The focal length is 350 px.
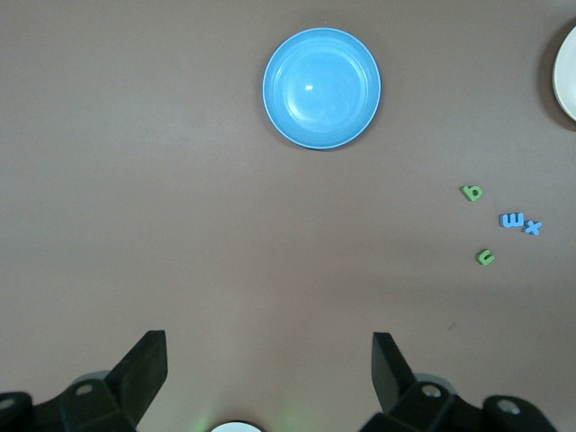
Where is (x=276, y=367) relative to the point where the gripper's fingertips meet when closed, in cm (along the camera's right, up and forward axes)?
(-1.7, -22.9, 52.1)

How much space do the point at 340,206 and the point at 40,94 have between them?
23.08 inches

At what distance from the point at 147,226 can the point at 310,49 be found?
0.436 m

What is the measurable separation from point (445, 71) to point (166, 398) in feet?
2.677

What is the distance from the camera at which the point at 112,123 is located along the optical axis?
2.080 ft

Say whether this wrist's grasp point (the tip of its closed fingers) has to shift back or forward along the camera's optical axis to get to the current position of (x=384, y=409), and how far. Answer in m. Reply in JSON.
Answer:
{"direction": "back", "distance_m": 0.037}

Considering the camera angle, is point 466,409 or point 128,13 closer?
point 466,409

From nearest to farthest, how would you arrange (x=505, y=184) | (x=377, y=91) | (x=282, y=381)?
(x=377, y=91)
(x=505, y=184)
(x=282, y=381)

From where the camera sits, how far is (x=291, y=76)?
23.83 inches

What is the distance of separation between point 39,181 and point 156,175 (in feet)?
0.741

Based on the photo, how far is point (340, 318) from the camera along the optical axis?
26.29 inches

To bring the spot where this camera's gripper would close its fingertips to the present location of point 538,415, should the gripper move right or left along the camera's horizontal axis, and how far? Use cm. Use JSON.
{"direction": "right", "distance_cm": 7.7}

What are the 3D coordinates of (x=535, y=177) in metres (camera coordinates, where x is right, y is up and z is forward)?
(0.441, 0.076, 0.623)

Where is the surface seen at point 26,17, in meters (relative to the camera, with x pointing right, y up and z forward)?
(-0.468, 0.358, 0.615)

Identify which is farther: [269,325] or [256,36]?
[269,325]

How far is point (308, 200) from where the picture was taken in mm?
640

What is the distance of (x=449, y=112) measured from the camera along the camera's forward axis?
2.009ft

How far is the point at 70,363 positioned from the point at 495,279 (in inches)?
33.40

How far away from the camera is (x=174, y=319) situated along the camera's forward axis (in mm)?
679

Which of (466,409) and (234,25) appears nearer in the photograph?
(466,409)

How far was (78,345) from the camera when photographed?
2.272 feet

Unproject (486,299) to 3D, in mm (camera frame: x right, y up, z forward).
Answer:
(369, -150, 654)

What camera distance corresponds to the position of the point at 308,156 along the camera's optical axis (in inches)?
24.81

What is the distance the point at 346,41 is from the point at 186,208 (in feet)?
1.328

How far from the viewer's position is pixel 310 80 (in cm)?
60.6

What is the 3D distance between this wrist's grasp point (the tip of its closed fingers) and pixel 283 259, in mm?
492

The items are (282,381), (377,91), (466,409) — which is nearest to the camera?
(466,409)
